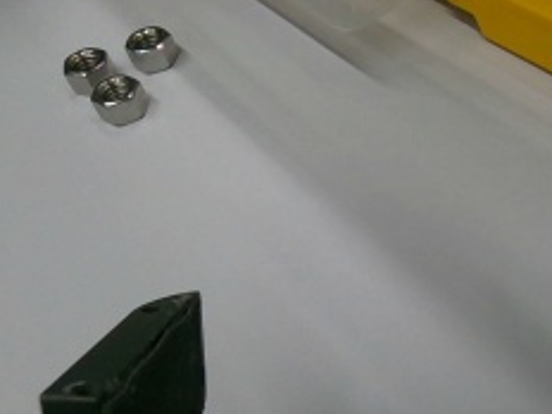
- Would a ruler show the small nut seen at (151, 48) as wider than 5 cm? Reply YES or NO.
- NO
